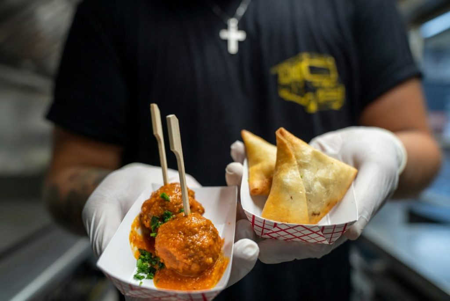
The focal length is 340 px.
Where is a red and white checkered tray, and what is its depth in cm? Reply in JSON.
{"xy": [295, 229], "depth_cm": 25.6}
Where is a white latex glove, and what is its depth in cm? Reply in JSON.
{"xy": [367, 183], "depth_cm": 31.2}
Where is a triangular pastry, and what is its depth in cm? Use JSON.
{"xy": [319, 176], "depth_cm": 31.5}
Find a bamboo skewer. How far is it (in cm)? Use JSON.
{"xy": [179, 157], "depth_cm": 24.6}
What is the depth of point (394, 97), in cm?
43.9
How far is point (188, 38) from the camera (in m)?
0.429
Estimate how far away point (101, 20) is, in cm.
42.2
